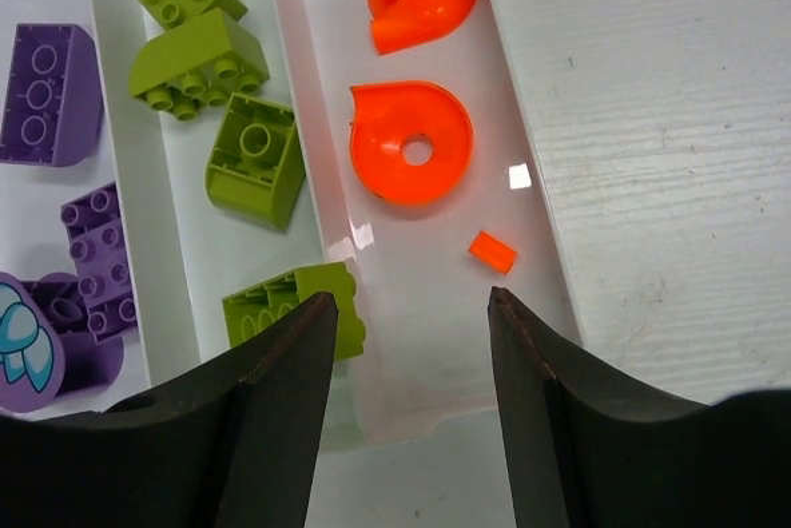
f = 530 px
If a divider were set up midway between the lime green brick at pixel (257, 173) and the purple brick at pixel (55, 108), which compartment would the purple brick at pixel (55, 108) end up in, from the camera's view: left or right? left
To close the sideways distance to the lime green brick at pixel (257, 173), should the arm shift left or right as seen by the wrist camera? left
If this image were displayed mirrored, would the purple brick at pixel (55, 108) show up on the right or left half? right
